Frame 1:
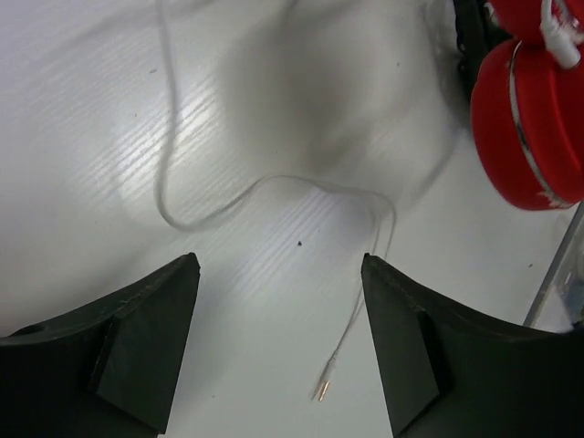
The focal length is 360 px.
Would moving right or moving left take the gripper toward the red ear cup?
Right

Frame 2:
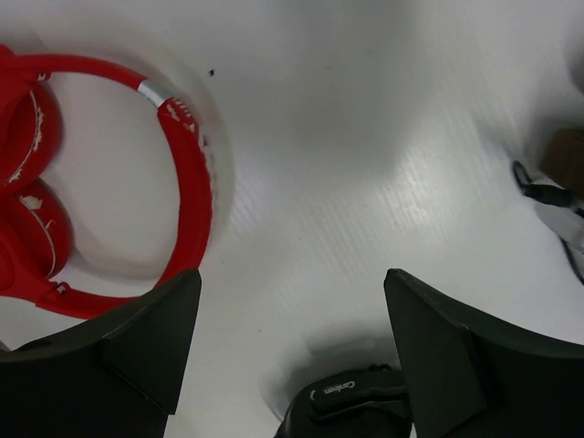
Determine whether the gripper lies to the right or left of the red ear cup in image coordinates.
Right

